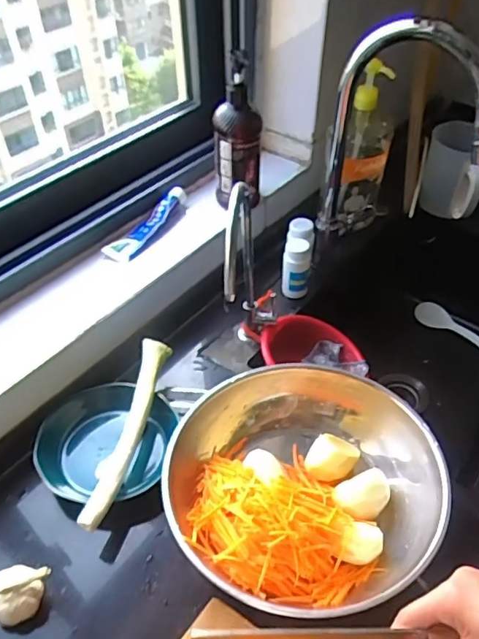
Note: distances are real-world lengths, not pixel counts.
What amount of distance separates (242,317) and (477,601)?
552 mm

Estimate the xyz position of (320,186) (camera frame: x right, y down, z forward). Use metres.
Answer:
(0.155, -0.240, 1.025)

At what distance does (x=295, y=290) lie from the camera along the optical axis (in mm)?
861

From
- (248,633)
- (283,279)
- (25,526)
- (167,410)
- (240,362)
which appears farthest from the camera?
(283,279)

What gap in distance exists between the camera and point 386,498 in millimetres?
569

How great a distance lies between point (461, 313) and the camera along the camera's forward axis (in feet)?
3.770

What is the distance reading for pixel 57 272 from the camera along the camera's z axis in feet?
2.504

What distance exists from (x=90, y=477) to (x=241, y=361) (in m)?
0.269

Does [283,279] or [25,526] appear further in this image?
[283,279]

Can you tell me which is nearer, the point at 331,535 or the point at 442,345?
the point at 331,535

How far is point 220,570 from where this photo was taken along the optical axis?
506 millimetres

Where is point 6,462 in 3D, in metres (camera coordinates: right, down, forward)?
(-0.282, 0.177, 0.644)

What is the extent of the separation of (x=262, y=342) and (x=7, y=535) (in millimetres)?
412

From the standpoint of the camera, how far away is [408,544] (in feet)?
1.733

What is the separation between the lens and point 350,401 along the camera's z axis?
672 mm

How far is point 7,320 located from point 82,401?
142mm

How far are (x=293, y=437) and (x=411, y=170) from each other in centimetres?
87.0

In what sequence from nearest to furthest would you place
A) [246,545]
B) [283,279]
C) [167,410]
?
1. [246,545]
2. [167,410]
3. [283,279]

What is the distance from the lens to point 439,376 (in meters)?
1.044

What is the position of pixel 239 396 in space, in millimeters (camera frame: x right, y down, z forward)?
(1, 100, 664)

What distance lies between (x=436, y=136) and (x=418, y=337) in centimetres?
38.0

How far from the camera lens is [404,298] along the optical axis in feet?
3.701

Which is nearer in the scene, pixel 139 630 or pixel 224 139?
pixel 139 630
